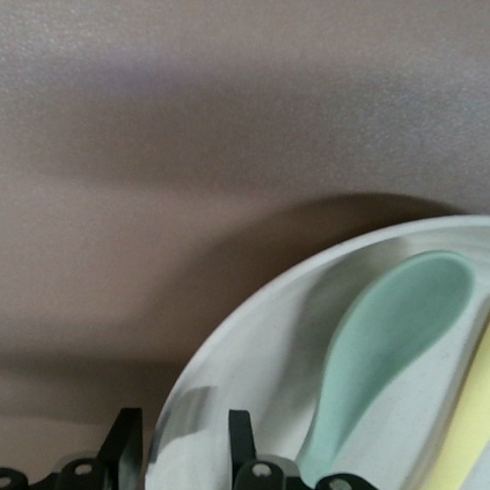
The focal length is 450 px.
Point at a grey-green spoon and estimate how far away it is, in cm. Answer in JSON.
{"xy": [410, 306], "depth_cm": 14.7}
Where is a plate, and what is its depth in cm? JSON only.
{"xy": [258, 365], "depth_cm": 16.7}
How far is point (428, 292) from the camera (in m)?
0.145
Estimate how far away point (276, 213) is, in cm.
14.9
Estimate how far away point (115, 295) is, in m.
0.153
